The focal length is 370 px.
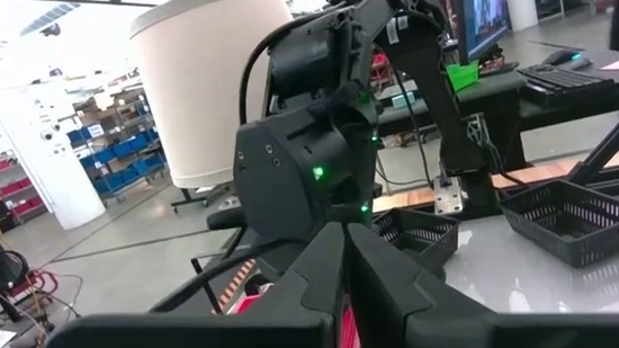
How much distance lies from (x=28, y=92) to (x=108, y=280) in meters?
2.69

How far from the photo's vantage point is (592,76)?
2.973ft

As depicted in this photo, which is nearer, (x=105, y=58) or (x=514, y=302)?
(x=514, y=302)

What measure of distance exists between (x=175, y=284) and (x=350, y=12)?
282.3 cm

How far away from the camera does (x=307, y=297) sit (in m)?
0.06

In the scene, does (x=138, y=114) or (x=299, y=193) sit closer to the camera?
(x=299, y=193)

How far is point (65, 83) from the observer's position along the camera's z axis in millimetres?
4577

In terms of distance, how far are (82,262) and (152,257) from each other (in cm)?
107.7

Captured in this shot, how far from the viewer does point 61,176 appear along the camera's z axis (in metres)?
4.60

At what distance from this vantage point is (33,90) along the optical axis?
431.5 cm

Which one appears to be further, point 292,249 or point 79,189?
point 79,189

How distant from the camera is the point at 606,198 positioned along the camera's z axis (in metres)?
0.49

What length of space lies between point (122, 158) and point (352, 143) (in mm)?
5542

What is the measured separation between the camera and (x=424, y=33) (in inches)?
17.96

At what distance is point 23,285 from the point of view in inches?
109.42

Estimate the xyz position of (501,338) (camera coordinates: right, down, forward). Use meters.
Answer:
(0.019, 0.016, 0.035)

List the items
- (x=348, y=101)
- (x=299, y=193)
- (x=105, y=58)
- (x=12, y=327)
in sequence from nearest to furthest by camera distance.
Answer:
1. (x=299, y=193)
2. (x=348, y=101)
3. (x=12, y=327)
4. (x=105, y=58)

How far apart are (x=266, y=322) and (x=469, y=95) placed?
1030 mm

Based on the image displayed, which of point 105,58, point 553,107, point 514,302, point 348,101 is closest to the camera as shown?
point 348,101

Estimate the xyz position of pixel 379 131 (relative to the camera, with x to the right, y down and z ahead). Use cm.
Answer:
(21.2, -12.9, 109.8)

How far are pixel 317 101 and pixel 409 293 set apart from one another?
0.21 m

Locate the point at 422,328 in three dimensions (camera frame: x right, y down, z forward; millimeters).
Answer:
(16, 22, 52)

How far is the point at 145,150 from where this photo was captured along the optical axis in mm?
5206
